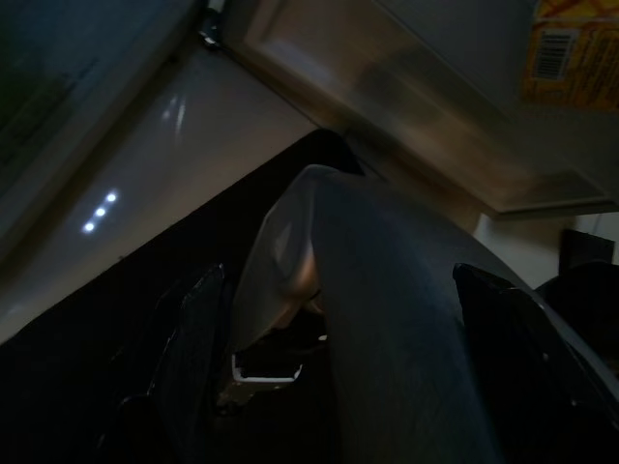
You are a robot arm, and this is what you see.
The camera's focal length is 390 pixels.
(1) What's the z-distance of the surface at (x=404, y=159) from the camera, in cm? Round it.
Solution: Around 56cm
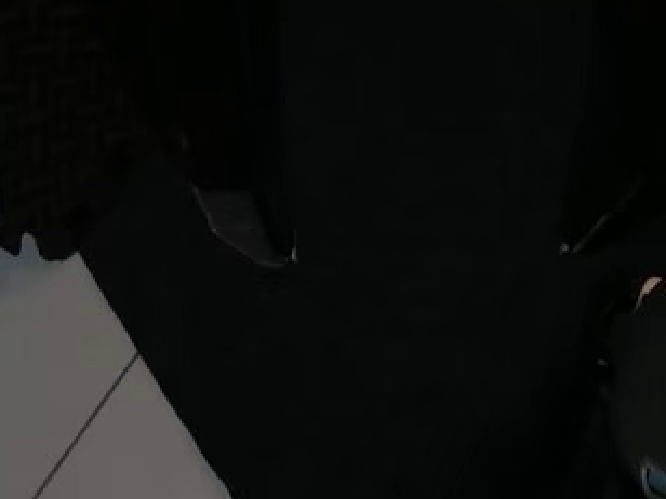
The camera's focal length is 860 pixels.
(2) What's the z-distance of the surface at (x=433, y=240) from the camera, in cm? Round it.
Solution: Around 68cm
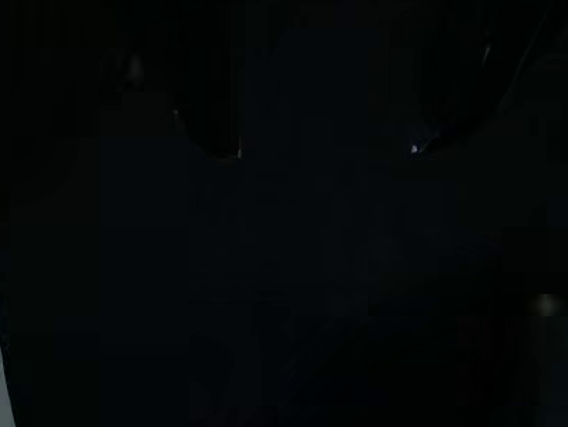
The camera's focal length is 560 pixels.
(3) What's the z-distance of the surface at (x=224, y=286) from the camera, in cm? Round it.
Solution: Around 64cm
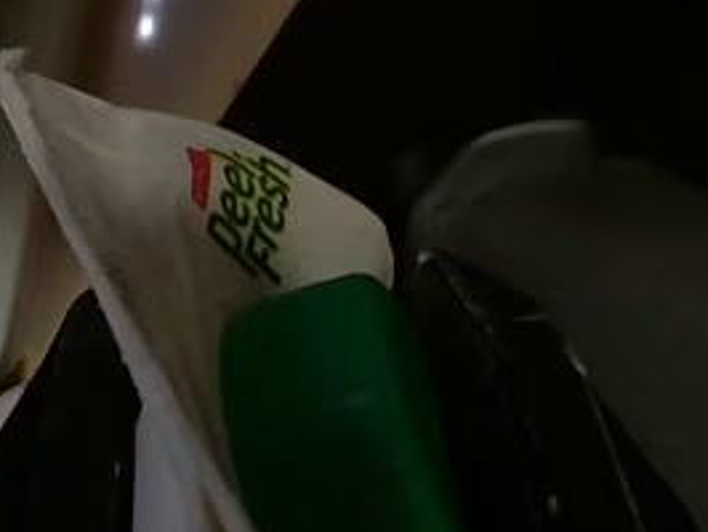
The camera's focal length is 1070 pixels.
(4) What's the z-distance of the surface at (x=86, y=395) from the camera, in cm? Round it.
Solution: Around 8cm
